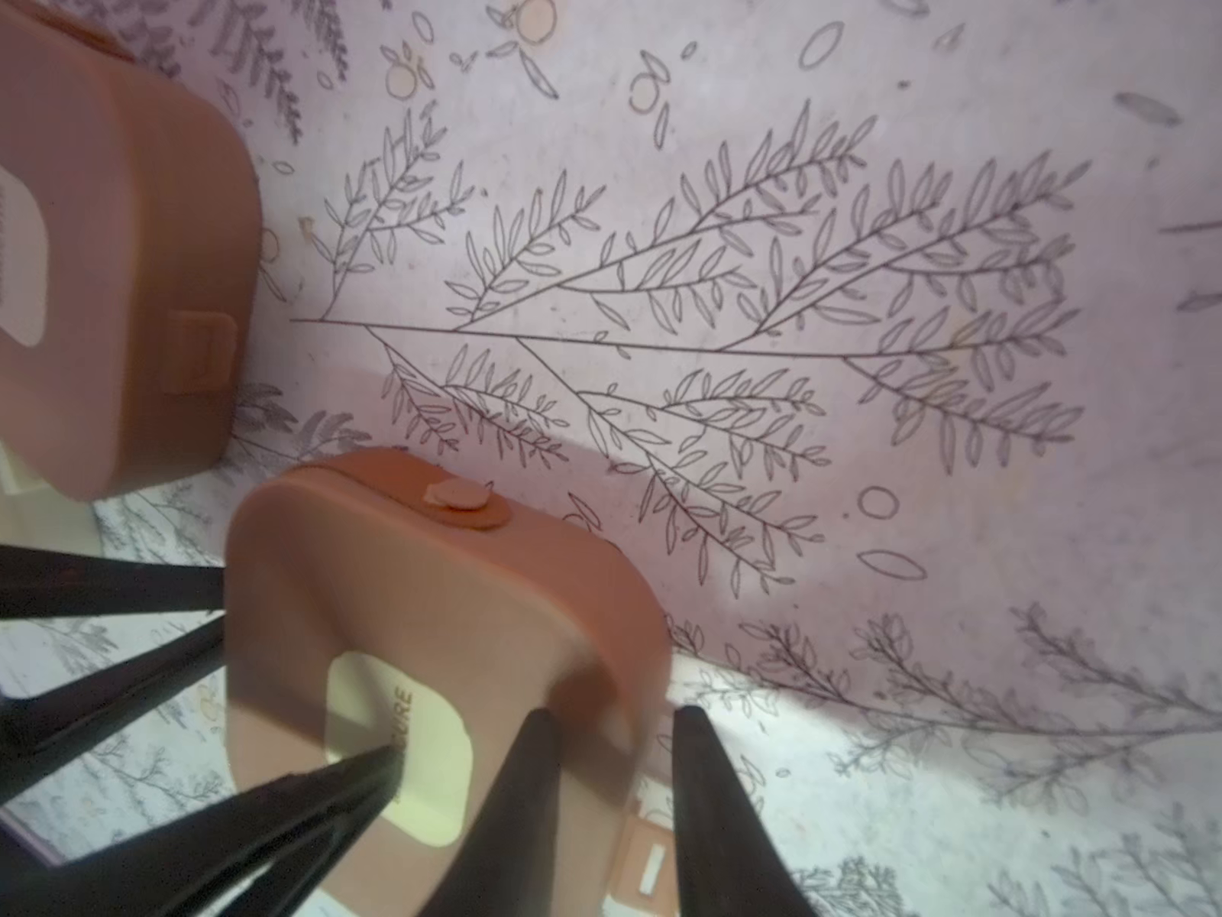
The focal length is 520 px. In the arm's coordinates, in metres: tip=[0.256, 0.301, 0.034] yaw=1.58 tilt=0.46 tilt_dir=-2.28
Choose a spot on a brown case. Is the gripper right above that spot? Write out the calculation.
Brown case: at (487, 600)
Spot straight below the gripper: (617, 745)
Gap right in the image ≈ -0.025 m
Gap up in the image ≈ 0.024 m
Image right, in the arm's axes = (cos(yaw), sin(yaw)) = (cos(1.58), sin(1.58)) = (-0.009, 1.000)
Image up, in the arm's axes = (-sin(yaw), cos(yaw)) = (-1.000, -0.009)
Move = gap right × image right + gap up × image up = -0.025 × (-0.009, 1.000) + 0.024 × (-1.000, -0.009) = (-0.024, -0.025) m
Target = tip + move = (0.256, 0.301) + (-0.024, -0.025) = (0.232, 0.276) m
Distance to move = √((-0.024)² + (-0.025)²) = 0.035 m
Lined up (within 0.02 m)? 0.035 ≥ 0.02, so no
